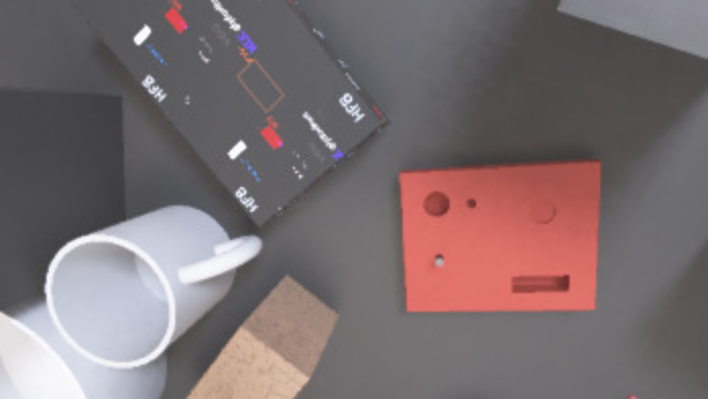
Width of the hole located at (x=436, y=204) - 0.6 inches
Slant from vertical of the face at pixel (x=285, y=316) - 0°
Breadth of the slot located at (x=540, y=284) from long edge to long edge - 0.4 inches
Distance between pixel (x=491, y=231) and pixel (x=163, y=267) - 7.1 inches
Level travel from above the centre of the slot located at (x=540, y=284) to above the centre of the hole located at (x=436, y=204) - 3.0 inches
